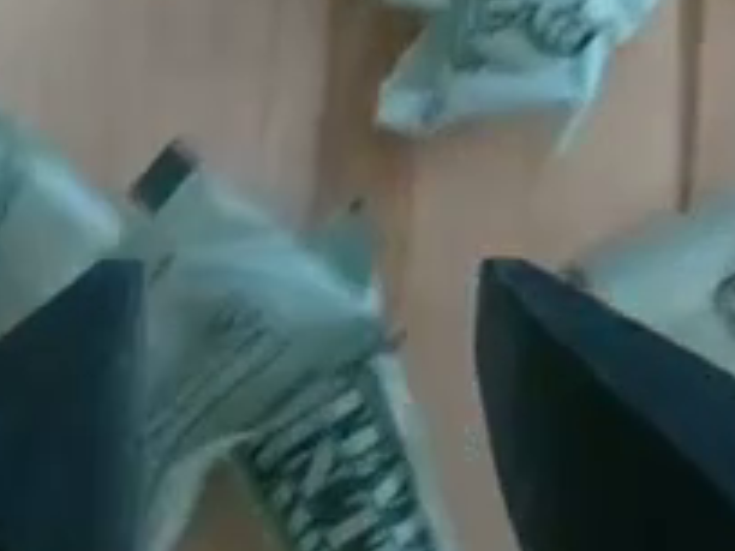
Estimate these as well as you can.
- Say which is more distant from the camera: the point at (585,477) or the point at (653,264).
- the point at (653,264)
- Depth of the point at (264,531) from the viewer? [centimeters]
- 12.6 cm
- How far back from the lens is the sachet @ (290,379)? [centimeters]
- 12.3 cm
